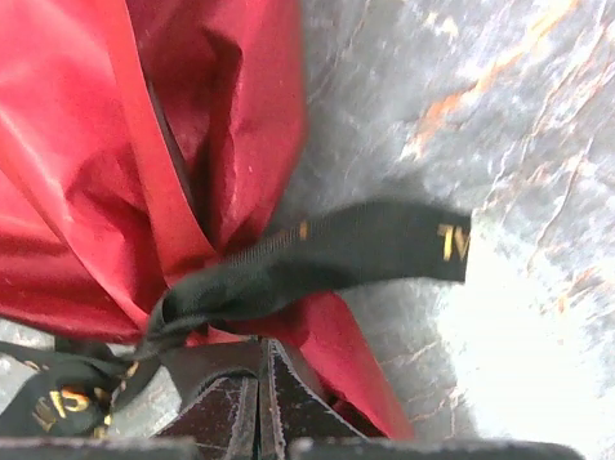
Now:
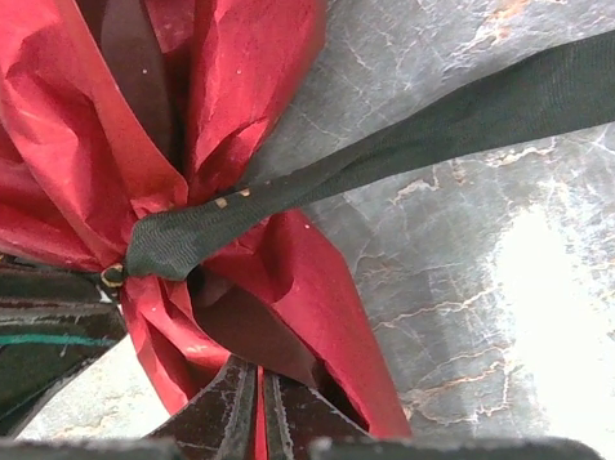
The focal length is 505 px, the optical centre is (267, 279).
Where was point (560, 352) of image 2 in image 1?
[491, 388]
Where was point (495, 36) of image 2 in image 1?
[416, 153]
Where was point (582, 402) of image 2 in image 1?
[512, 426]
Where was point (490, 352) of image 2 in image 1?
[439, 392]
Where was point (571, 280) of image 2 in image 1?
[493, 331]
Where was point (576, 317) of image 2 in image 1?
[500, 360]
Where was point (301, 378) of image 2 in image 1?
on the gripper
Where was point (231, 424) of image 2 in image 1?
on the gripper
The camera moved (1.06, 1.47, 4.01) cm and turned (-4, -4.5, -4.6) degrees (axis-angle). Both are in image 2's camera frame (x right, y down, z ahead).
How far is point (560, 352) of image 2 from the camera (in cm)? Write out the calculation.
In image 1: (491, 388)
Lens distortion: small
Corrected for the turn = (491, 388) rotated by (4, 4.5, 4.6) degrees = (528, 375)
Disparity in x = 528 - 560 = -32 px
Pixels from centre = 528 - 267 = 261 px
Depth = (focal length * move right - pixels from centre * move ahead) / disparity = (505 * 1.06 - 261 * 4.01) / (-32) = (535.3 - 1046.61) / (-32) = -511.31 / (-32) = 16.0 cm
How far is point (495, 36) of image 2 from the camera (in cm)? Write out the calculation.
In image 1: (416, 153)
Lens distortion: small
Corrected for the turn = (416, 153) rotated by (4, 4.5, 4.6) degrees = (475, 125)
Disparity in y = 125 - 36 = 89 px
Pixels from centre = 125 - 279 = -154 px
Depth = (focal length * move down - pixels from centre * move ahead) / disparity = (505 * 1.47 - (-154) * 4.01) / 89 = (742.35 - (-617.54)) / 89 = 1359.89 / 89 = 15.3 cm
